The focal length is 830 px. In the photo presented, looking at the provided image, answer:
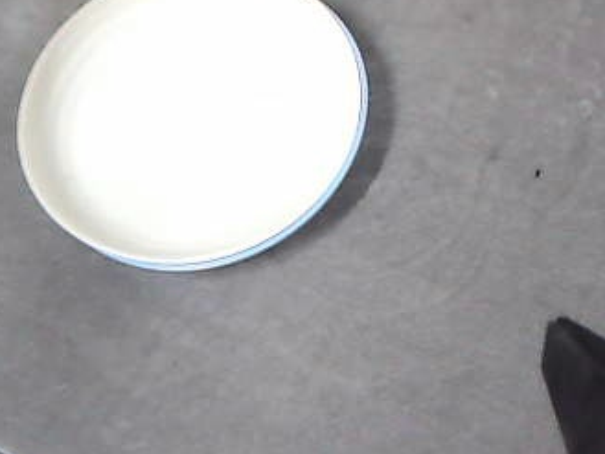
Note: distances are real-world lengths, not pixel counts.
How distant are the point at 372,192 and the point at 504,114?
84mm

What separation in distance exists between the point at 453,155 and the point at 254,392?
0.166m

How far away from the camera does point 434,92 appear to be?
47.7 centimetres

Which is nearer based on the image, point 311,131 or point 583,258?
point 583,258

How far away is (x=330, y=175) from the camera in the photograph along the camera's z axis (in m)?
0.453

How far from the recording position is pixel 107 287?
0.471 m

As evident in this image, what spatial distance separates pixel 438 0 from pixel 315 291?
0.643 ft

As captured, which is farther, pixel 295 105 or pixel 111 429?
pixel 295 105

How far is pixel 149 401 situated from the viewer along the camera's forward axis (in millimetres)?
440

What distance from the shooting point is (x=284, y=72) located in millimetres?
486

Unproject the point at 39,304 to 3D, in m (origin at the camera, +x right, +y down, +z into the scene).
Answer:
(-0.152, 0.045, 0.476)

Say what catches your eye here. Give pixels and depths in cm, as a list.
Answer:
- blue plate (353, 100): 46.4 cm
- white plate (190, 113): 49.3 cm

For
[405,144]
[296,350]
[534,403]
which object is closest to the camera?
[534,403]

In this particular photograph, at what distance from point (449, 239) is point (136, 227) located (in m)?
0.171

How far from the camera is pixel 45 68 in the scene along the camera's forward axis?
0.514 m

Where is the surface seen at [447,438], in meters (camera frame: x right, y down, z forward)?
(0.067, 0.098, 0.405)

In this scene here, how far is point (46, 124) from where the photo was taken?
1.654 ft

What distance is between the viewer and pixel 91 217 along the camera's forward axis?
0.469 m
